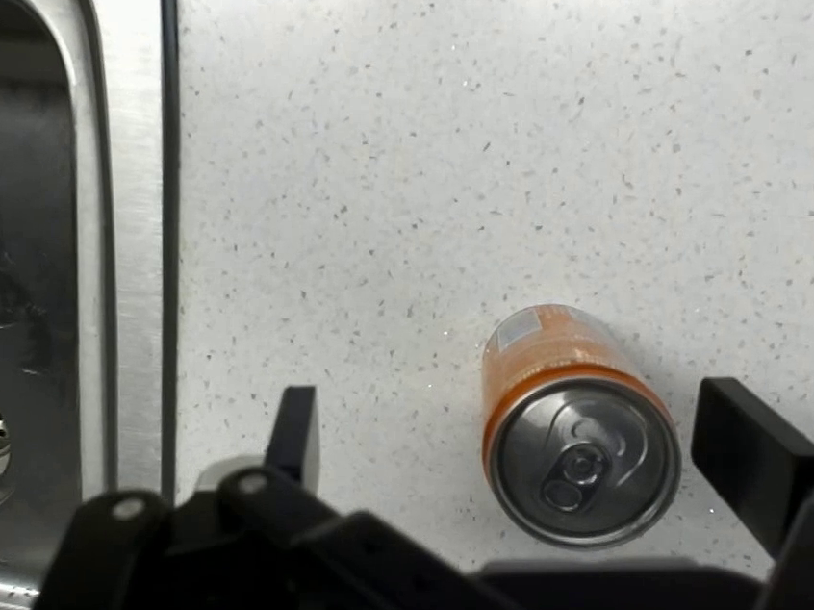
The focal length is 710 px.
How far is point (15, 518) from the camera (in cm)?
51.5
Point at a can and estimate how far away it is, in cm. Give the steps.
Location: (580, 432)
Edge pixels: (492, 488), (639, 375)
Apparent size = sqrt((639 - 492)^2 + (488 - 375)^2) = 185 px
Real size: about 5.3 cm
Depth = focal length * real size / apparent size = 710 * 5.3 / 185 = 20.3 cm
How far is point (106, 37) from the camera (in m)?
0.296
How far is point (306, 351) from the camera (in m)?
0.317
